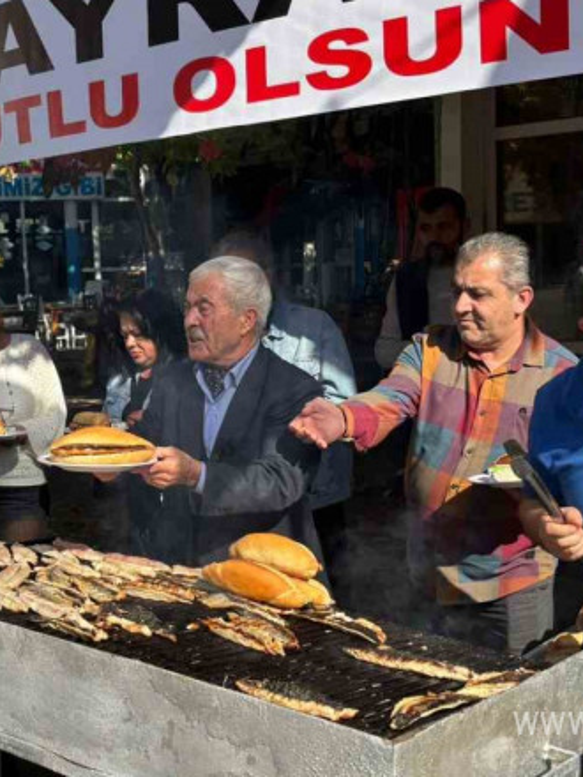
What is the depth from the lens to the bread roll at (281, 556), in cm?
326.0
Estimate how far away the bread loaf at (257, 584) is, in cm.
314.3
